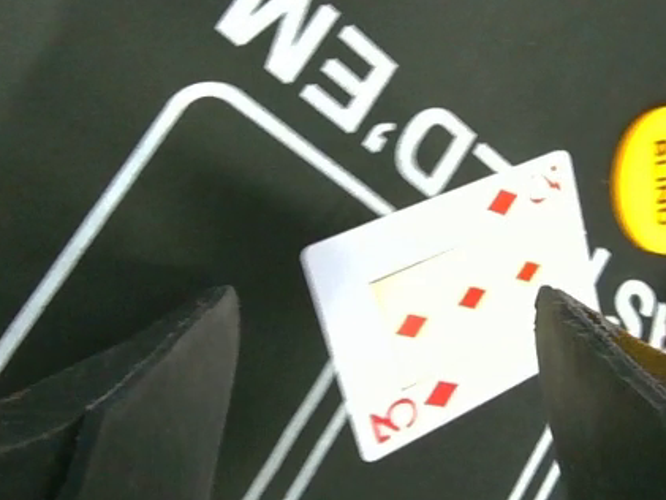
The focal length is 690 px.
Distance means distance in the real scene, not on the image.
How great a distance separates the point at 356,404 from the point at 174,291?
58mm

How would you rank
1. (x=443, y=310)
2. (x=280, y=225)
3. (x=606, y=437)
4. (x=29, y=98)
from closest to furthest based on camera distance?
(x=606, y=437) → (x=29, y=98) → (x=280, y=225) → (x=443, y=310)

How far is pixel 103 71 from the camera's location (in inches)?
5.93

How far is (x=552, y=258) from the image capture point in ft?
0.672

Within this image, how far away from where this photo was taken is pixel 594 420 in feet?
0.351

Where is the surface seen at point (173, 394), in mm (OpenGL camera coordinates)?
(-24, -22, -109)

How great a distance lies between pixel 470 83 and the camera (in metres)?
0.186

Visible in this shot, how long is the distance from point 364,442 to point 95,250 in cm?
8.6

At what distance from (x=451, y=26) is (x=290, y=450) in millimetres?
119

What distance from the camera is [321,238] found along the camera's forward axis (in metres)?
0.175

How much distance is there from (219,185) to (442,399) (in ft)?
0.287

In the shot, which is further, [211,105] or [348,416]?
[348,416]

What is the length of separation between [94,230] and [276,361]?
0.054 m

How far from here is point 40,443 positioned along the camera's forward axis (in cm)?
7.2

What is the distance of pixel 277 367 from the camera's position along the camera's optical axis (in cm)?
17.5

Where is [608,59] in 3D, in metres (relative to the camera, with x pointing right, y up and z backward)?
(0.085, 0.059, -0.204)

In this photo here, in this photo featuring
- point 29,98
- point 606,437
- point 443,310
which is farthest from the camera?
point 443,310

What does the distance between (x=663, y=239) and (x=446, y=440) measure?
97mm

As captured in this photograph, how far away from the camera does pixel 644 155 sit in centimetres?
21.0

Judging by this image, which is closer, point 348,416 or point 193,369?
point 193,369

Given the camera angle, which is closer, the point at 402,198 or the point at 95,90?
the point at 95,90

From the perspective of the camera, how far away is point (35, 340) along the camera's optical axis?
153 mm

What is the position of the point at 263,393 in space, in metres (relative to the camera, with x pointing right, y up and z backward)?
(-0.017, -0.035, -0.174)
